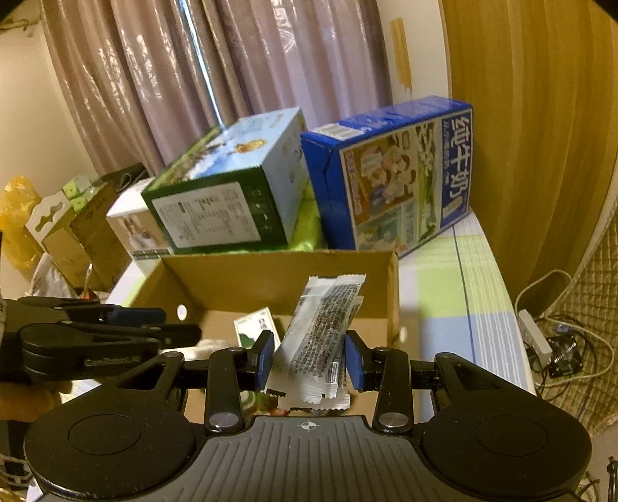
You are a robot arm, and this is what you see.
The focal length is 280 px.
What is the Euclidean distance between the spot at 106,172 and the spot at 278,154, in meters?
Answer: 1.815 meters
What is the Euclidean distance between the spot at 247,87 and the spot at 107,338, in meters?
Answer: 1.353 meters
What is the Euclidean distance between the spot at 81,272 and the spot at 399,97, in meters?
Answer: 1.496 meters
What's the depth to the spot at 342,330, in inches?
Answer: 5.4 inches
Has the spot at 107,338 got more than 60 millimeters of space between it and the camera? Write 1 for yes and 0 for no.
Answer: 1
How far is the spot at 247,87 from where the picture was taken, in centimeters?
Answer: 114.5 centimeters
